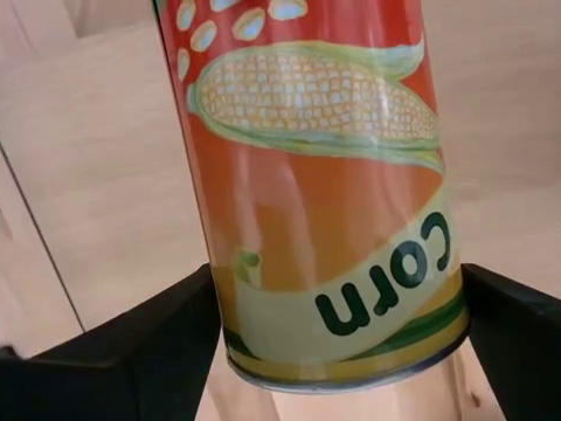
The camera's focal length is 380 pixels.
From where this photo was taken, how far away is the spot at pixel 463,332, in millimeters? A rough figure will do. 85
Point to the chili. No chili in view.
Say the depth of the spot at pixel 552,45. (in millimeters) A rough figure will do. 171
